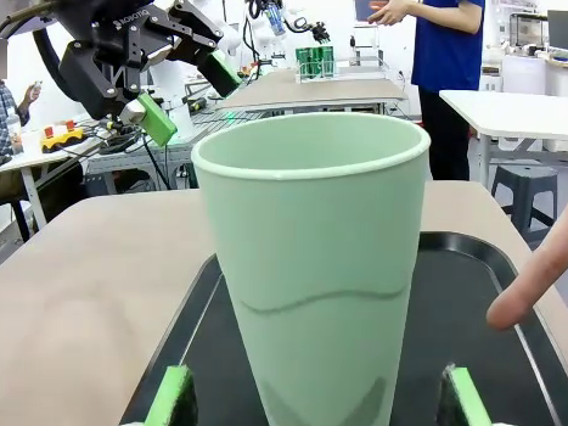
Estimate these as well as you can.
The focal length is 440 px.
Input: How far away from the viewer does the surface at x=80, y=275 sit (cm)? Round it.
Output: 42cm
Input: Quick one: depth of the surface at x=276, y=409 (cm)? Round it.
Output: 19cm
Input: Depth to the surface at x=111, y=263, please. (in cm) Round it.
Output: 44cm
Input: How distant is the surface at x=288, y=337 from the surface at x=111, y=263 (cm)? Round it.
Output: 34cm
Input: Estimate the distance between the camera and the surface at x=288, y=337. (in cm) Round it.
Output: 16cm
Input: Compute the depth of the surface at x=158, y=46 in camera coordinates. (in cm) Round it.
Output: 33cm
Input: For my depth test, please say which of the surface at x=465, y=281 and the surface at x=203, y=112 is the farther object.
Output: the surface at x=203, y=112
Input: Roughly how far is the surface at x=465, y=281 from the surface at x=203, y=112 in the actual scene (cm)? Round it.
Output: 165cm
